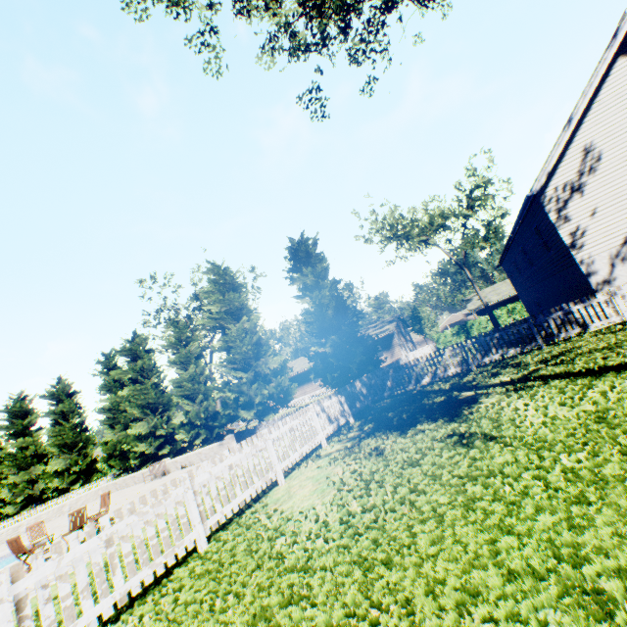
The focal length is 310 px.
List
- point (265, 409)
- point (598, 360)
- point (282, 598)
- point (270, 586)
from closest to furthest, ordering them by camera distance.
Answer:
point (282, 598) < point (270, 586) < point (598, 360) < point (265, 409)

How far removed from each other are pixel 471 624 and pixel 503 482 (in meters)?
2.12

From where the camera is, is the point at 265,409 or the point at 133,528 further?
the point at 265,409

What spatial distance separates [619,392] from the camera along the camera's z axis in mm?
5277

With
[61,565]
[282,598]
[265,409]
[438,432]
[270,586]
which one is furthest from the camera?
[265,409]

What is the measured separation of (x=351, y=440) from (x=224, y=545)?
5226 millimetres

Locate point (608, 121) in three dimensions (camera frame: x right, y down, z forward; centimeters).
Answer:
(1159, -751, 1230)

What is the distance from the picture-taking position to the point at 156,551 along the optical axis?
5164 millimetres

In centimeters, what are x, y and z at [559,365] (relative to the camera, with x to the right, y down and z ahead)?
(660, 140, 840)

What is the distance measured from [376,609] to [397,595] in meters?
0.24

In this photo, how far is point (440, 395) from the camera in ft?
36.4

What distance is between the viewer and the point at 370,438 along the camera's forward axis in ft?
29.2

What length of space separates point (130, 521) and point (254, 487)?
2.87 metres

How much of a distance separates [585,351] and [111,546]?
1185cm

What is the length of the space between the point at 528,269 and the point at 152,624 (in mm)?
24778

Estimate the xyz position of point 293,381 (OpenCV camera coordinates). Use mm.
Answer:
(-2911, 9868, 45438)

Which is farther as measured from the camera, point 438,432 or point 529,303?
point 529,303

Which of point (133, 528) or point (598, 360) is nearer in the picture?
point (133, 528)

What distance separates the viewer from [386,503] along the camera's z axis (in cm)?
480

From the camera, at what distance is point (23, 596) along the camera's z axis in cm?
380

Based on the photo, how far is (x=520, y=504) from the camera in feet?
11.5

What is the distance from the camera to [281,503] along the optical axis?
6750mm

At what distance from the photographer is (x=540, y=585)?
2375mm
